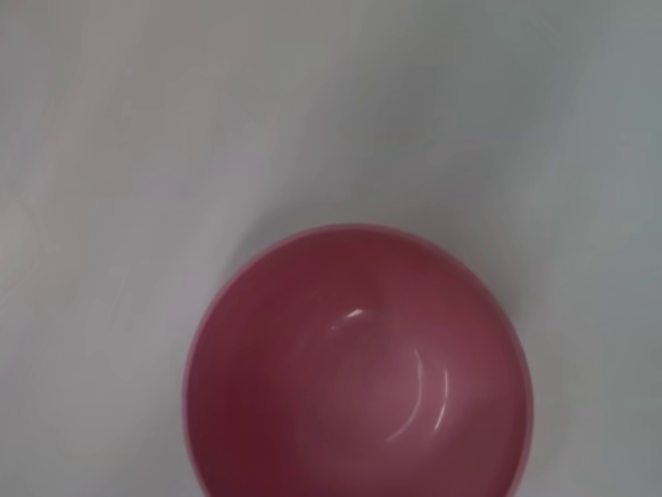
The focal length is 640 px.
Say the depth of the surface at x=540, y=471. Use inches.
13.1 inches or so.
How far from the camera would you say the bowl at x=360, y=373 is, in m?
Approximately 0.332 metres.
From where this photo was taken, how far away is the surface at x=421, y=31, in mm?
Roughly 345 millimetres from the viewpoint.
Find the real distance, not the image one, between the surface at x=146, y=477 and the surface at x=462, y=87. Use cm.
approx 28.4 centimetres
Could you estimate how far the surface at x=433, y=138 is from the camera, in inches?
Roughly 13.6 inches from the viewpoint.
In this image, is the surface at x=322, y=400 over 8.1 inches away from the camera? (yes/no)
Yes
